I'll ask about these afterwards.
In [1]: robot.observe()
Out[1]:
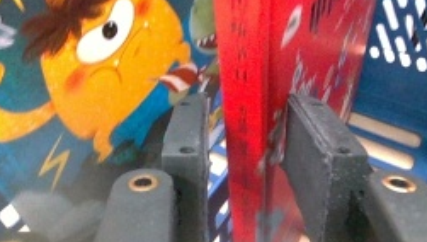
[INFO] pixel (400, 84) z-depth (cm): 27.0
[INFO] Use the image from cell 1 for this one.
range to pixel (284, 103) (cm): 10.1
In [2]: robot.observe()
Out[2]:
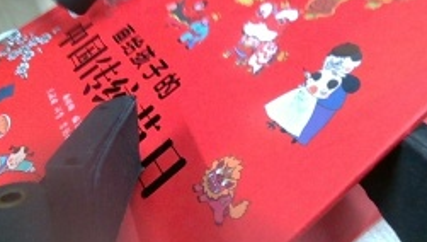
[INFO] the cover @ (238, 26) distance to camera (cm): 11.2
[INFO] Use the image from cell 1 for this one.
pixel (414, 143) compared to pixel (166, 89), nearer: pixel (166, 89)
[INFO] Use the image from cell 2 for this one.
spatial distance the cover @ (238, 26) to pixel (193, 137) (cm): 4.1
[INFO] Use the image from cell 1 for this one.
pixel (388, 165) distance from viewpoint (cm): 25.7
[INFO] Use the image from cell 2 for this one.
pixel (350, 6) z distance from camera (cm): 9.5
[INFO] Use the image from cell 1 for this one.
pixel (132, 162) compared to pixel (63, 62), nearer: pixel (63, 62)
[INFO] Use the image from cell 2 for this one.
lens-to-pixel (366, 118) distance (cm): 7.6
